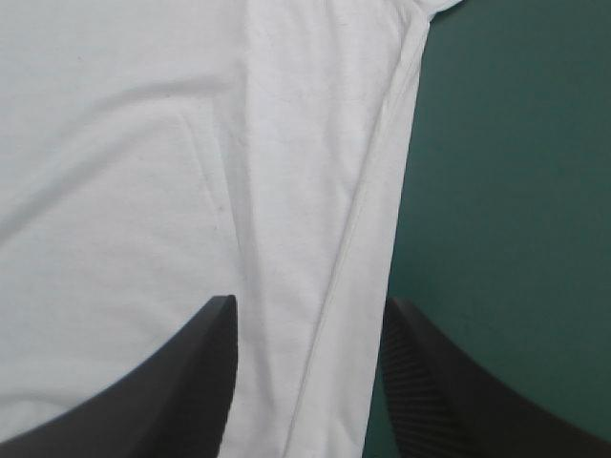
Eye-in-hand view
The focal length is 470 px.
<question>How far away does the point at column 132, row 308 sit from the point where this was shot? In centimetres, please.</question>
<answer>33.8 centimetres</answer>
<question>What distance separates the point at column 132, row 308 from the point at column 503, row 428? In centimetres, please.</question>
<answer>31.3 centimetres</answer>
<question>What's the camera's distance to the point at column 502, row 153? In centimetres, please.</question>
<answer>31.4 centimetres</answer>
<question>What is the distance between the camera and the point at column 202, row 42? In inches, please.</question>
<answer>13.8 inches</answer>
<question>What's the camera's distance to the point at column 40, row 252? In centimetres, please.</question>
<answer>35.5 centimetres</answer>
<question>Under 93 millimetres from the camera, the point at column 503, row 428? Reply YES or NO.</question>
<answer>YES</answer>
